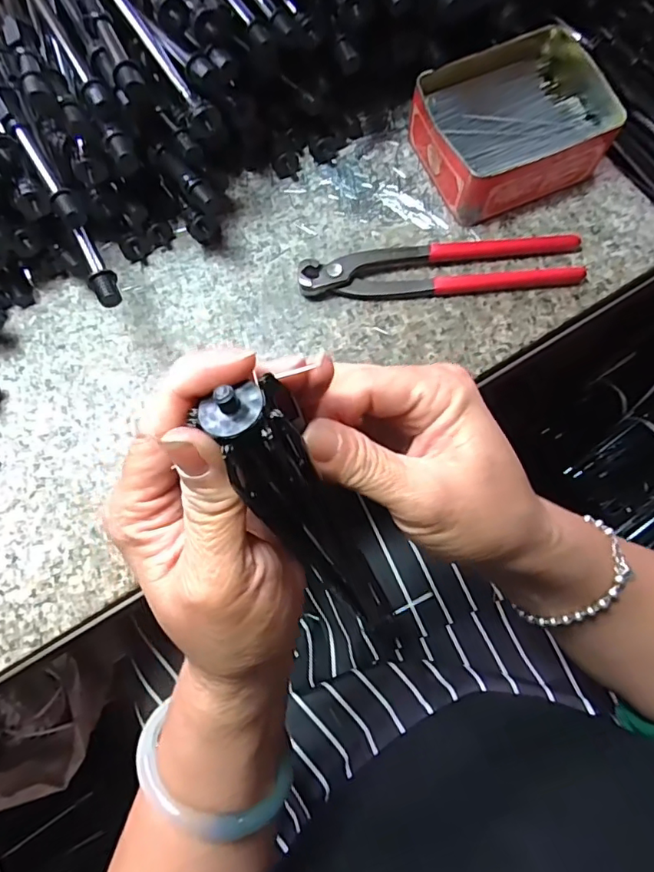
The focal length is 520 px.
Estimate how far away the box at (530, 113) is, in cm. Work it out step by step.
Edge pixels: (419, 159), (610, 85)
Real size parallel to the image plane ~ 14.5 cm
Apparent size = sqrt((610 - 419)**2 + (159 - 85)**2) = 205 px
Distance = focal length * real size / apparent size = 520 * 14.5 / 205 = 36.8 cm
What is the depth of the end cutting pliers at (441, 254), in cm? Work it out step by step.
Edge pixels: (299, 288), (581, 266)
Real size parallel to the image plane ~ 19.9 cm
Apparent size = sqrt((581 - 299)**2 + (288 - 266)**2) = 283 px
Distance = focal length * real size / apparent size = 520 * 19.9 / 283 = 36.6 cm
